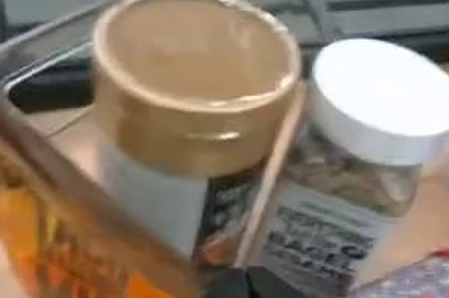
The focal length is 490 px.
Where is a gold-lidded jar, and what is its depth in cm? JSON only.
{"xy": [197, 53], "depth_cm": 13.4}
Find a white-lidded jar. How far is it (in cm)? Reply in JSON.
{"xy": [382, 114], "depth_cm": 13.3}
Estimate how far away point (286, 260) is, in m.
0.16
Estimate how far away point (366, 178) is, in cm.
13.6
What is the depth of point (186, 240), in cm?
14.7
